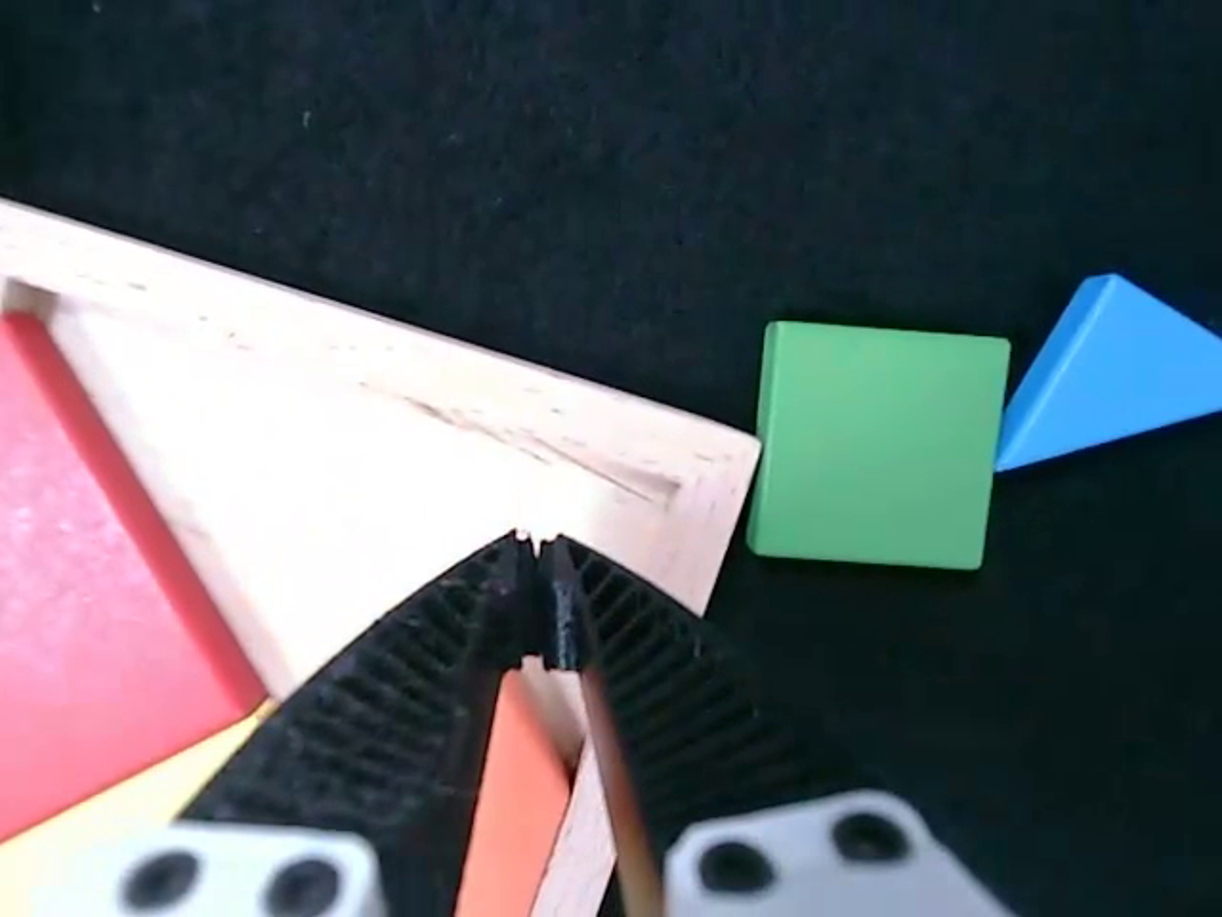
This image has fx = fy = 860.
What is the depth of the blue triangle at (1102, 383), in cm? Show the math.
Physical size ≈ 2.4 cm
Opposite edges: (1077, 289), (1118, 438)
Size in the image = √((1118 - 1077)² + (438 - 289)²) = 155 px
Depth = focal length × physical size / size in the image = 860 × 2.4 / 155 = 13.3 cm
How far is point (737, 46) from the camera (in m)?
0.13
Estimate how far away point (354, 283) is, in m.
0.13
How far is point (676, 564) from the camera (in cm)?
13.4
